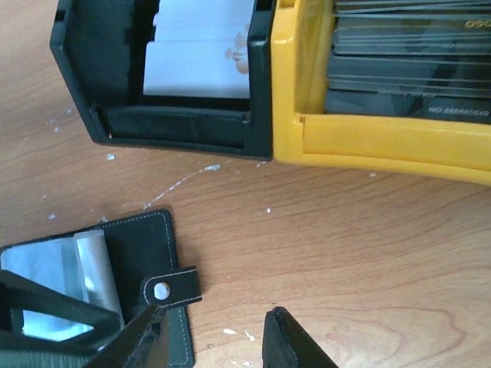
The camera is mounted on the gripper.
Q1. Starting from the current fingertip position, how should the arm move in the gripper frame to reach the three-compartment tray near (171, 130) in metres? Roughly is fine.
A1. left by 0.03, up by 0.02, forward by 0.12

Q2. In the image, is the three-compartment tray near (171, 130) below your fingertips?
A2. no

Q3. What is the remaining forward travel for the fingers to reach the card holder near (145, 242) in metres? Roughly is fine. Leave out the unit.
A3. 0.12

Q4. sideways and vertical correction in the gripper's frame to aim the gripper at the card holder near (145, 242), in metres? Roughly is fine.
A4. left by 0.05, down by 0.06

